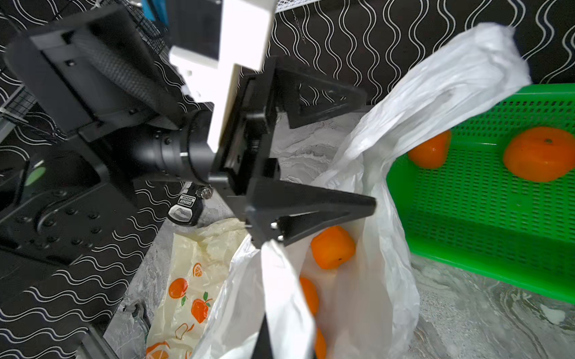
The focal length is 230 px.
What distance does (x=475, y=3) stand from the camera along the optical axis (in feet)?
1.148

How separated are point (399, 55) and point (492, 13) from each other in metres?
0.141

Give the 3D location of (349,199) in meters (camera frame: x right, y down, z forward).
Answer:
(0.037, 0.011, 0.137)

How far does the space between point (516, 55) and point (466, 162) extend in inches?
13.62

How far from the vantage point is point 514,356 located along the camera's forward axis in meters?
0.292

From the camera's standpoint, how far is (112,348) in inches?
21.97

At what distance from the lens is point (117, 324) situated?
0.585 metres

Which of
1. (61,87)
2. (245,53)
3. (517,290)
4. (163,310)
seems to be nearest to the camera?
(245,53)

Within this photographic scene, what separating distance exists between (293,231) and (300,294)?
0.074m

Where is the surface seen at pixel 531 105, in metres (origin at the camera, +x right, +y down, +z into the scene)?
(0.365, -0.104, 0.341)

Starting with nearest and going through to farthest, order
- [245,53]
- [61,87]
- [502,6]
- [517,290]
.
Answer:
[245,53], [61,87], [517,290], [502,6]

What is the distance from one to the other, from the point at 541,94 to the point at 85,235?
1.841 ft

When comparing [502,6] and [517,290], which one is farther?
[502,6]

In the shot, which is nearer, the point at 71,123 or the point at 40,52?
the point at 40,52

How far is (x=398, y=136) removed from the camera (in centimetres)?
17.0

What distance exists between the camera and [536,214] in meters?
0.338

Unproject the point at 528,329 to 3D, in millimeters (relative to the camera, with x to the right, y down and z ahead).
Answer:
(309, 180, 296)

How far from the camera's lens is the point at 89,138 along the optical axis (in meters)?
0.144

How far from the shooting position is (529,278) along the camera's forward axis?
24.8cm

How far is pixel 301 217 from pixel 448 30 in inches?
17.51

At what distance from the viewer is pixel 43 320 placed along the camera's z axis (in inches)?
21.16

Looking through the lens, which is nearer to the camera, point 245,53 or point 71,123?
point 245,53

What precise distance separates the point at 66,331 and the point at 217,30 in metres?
0.835
